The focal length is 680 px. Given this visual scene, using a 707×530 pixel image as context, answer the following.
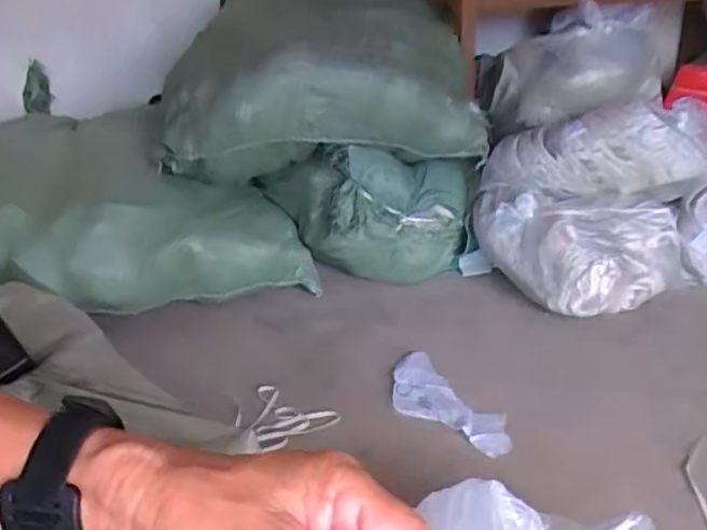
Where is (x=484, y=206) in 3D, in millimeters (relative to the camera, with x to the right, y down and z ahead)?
(349, -156, 1809)

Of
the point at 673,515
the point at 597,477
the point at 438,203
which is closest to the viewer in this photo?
the point at 673,515

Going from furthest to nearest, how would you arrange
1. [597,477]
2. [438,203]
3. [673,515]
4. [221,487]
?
[438,203], [597,477], [673,515], [221,487]

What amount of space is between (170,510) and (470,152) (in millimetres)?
1638

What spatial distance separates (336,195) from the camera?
1.540 metres

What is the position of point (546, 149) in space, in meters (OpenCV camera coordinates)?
(0.457, -0.274, 1.604)

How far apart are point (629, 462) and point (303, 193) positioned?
0.912 metres

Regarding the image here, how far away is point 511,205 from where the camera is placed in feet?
5.270

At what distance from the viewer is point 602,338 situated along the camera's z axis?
1.512 meters

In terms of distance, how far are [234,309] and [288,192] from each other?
33.1 centimetres

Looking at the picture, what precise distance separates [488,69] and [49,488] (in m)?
2.022

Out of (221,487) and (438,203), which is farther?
(438,203)

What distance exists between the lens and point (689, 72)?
208.6 cm

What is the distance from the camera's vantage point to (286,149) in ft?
5.111

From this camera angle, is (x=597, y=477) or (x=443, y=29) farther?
(x=443, y=29)

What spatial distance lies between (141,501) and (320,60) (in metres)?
1.501

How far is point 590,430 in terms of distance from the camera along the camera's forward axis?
116.2 cm

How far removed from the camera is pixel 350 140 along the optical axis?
1.588 meters

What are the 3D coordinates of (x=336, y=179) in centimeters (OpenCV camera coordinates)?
(-3.8, -19.7, 156.5)

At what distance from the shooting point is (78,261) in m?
1.478

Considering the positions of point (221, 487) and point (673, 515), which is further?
point (673, 515)

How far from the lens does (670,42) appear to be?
2441 mm

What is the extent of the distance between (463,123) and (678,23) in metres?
1.211
